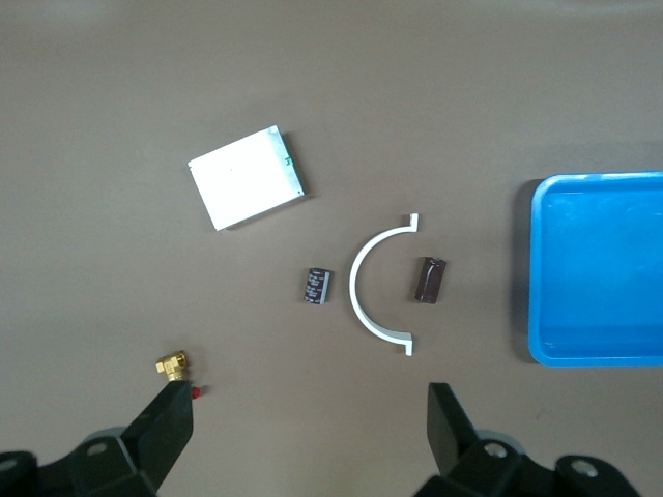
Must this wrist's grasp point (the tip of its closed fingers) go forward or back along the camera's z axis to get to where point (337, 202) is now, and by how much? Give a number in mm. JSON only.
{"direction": "forward", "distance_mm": 408}

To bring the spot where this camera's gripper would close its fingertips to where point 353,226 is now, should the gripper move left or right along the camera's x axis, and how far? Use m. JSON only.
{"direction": "right", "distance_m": 0.037}

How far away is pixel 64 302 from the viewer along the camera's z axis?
604 millimetres

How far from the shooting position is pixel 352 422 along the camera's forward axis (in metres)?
0.61

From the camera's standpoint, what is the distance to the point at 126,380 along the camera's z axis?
61.4 cm

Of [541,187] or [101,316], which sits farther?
[101,316]

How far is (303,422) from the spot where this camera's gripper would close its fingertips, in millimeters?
489

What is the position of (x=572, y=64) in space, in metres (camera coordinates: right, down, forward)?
(0.322, -0.256, 0.540)

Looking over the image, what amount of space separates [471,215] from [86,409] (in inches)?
25.80

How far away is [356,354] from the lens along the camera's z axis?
0.59 m

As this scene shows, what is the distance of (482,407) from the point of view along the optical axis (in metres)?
0.60

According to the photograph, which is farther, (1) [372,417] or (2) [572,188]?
(1) [372,417]

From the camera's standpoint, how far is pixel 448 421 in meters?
0.12

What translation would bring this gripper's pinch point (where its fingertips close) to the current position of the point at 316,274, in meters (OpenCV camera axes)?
(-0.015, -0.032, 0.394)

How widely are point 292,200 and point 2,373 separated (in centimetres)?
52.8

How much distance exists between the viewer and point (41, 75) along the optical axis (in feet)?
1.86

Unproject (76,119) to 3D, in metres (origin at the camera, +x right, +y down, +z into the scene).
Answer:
(-0.373, -0.192, 0.574)

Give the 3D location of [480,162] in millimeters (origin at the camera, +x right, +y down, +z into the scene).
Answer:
(202, -127, 558)

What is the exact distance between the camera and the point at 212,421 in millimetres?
616

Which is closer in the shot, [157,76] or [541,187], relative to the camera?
[541,187]

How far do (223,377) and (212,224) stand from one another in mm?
232

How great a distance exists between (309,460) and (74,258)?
47.0cm

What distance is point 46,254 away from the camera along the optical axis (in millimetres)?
597

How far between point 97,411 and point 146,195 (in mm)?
348

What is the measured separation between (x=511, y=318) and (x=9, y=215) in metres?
0.75
